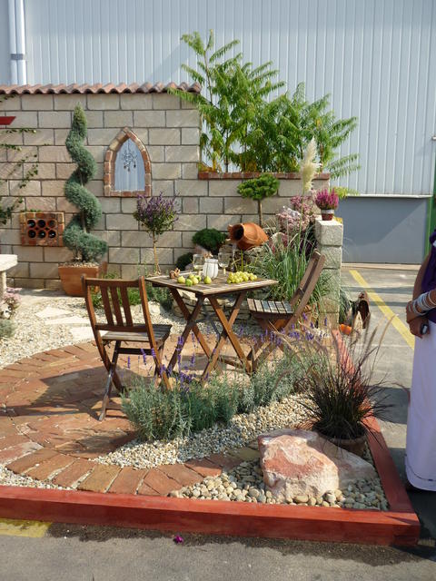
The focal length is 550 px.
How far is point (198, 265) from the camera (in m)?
4.46
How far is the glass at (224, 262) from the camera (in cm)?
415.0
